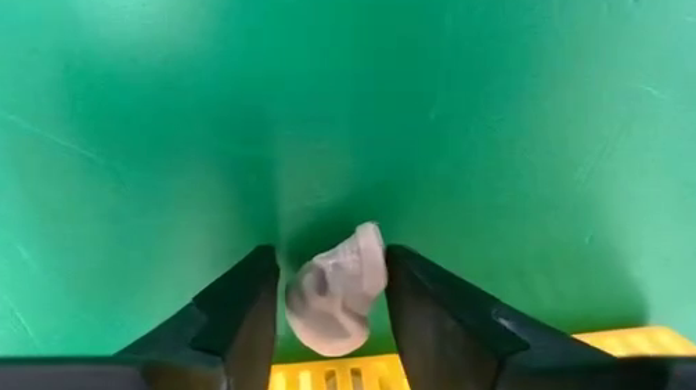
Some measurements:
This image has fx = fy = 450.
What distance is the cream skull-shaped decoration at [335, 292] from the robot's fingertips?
Around 1.3 cm.
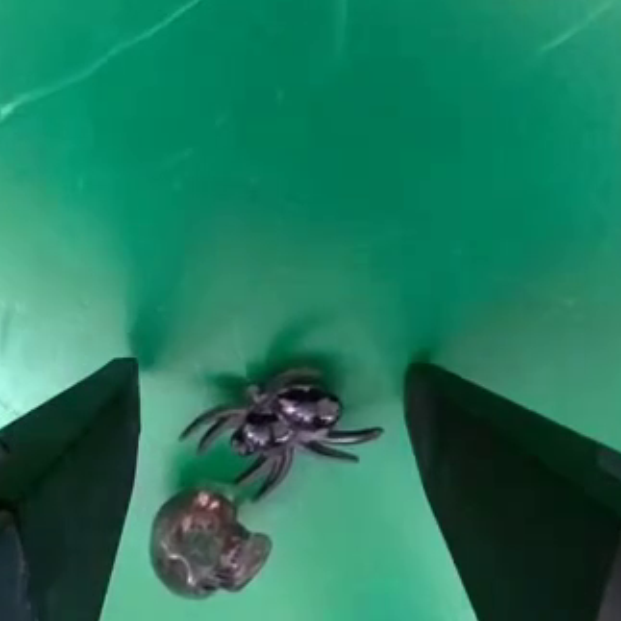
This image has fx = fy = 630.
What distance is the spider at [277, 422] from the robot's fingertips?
Around 0.7 cm.
